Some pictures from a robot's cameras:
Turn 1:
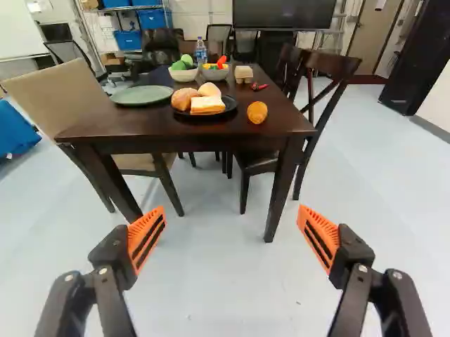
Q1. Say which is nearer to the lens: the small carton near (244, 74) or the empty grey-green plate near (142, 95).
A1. The empty grey-green plate.

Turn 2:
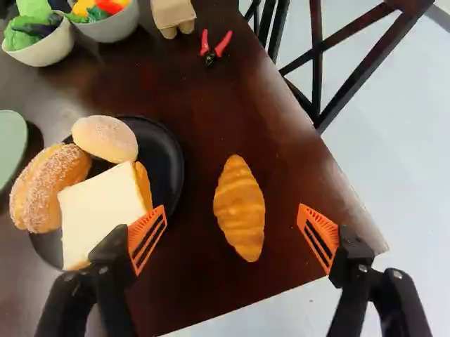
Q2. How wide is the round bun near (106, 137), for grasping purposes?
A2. 6.8 centimetres.

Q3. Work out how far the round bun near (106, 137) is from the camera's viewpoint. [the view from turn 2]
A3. 24.2 centimetres.

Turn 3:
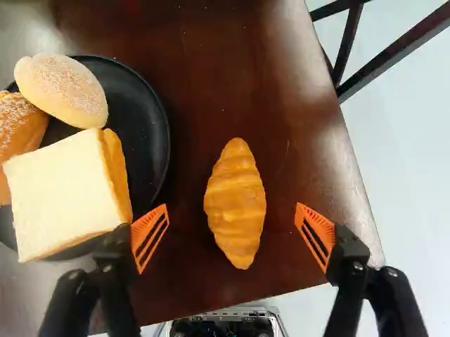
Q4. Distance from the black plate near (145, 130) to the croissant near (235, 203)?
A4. 15.0 centimetres.

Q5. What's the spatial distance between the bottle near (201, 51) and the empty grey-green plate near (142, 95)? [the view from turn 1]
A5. 44.7 centimetres.

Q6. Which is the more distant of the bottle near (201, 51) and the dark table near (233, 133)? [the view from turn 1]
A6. The bottle.

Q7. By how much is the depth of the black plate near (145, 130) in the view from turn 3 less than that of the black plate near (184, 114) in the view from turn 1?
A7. 35.5 centimetres.

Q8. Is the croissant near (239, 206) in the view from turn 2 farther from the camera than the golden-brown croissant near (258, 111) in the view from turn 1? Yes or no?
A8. No.

